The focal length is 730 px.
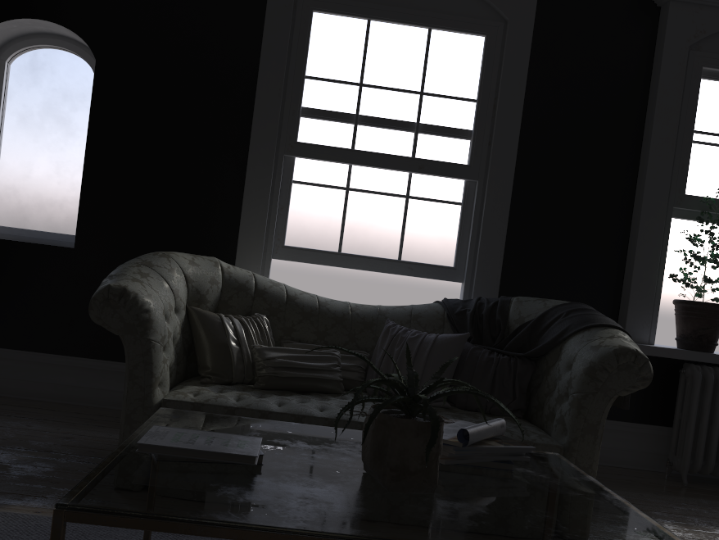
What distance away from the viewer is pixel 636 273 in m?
5.18

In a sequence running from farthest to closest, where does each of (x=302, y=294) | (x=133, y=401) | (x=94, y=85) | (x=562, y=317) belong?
(x=94, y=85), (x=302, y=294), (x=562, y=317), (x=133, y=401)

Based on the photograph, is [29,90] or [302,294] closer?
[302,294]

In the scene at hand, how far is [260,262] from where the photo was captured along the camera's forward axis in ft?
16.3

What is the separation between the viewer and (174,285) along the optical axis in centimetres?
391

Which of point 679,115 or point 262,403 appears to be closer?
point 262,403

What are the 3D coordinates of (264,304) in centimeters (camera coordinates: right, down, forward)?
(-58, 21, 441)

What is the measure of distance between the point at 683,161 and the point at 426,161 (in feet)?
6.01

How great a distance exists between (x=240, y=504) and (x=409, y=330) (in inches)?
110

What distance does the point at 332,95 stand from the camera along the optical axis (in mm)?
5082

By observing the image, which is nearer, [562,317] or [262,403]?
[262,403]

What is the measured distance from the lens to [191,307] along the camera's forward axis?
407 centimetres

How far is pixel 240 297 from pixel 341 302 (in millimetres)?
659

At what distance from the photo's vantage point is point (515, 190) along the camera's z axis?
5.26 metres

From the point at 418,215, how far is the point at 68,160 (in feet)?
8.57

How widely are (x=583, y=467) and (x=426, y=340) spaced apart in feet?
3.63

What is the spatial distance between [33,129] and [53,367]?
177 cm

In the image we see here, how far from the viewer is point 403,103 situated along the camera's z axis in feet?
16.8

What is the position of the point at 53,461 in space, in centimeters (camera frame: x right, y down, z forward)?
(-155, 97, 359)

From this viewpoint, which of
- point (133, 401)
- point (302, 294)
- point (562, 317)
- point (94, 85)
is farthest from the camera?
point (94, 85)

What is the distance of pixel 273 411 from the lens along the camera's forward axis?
3490 millimetres

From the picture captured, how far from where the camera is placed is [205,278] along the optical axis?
13.8 feet

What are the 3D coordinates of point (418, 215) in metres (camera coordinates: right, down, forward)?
(0.41, -0.39, 5.17)
